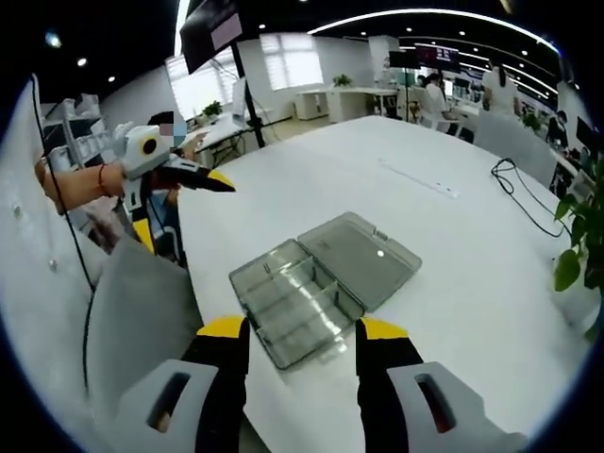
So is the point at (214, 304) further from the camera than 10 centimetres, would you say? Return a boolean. true
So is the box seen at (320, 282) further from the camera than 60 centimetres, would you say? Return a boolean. false
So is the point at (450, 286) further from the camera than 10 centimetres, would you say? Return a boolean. true
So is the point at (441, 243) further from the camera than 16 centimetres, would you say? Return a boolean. true
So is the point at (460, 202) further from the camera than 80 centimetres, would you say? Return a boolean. false
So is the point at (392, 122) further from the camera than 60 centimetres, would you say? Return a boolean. true
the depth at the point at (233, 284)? 25.9 centimetres
